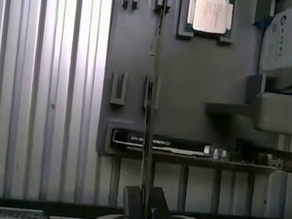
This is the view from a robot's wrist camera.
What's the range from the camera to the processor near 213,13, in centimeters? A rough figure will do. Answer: 38 cm
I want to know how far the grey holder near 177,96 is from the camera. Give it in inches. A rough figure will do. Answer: 15 in
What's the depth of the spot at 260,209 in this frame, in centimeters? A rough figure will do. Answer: 42 cm
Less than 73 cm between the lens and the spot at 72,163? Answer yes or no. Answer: Yes
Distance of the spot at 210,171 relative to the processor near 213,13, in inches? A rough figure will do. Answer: 7 in
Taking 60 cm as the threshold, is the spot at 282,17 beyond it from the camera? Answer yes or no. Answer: No
